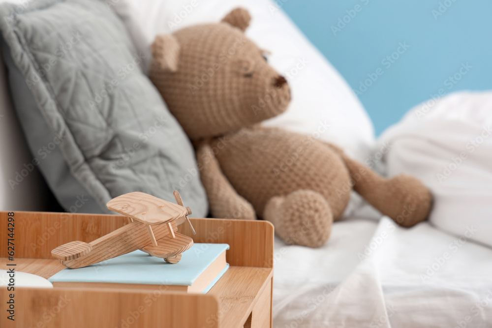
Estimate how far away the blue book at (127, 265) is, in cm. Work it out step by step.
Edge pixels: (60, 270), (227, 269)
Physical size: about 23.8 cm
Apparent size = sqrt((227 - 60)^2 + (270 - 269)^2) = 167 px
Focal length: about 1230 px
Distance = focal length * physical size / apparent size = 1230 * 23.8 / 167 = 175.3 cm
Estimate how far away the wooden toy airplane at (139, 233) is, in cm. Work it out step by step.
Edge pixels: (50, 251), (192, 243)
Physical size: about 20.4 cm
Apparent size = sqrt((192 - 50)^2 + (251 - 243)^2) = 142 px
Distance = focal length * physical size / apparent size = 1230 * 20.4 / 142 = 176.7 cm
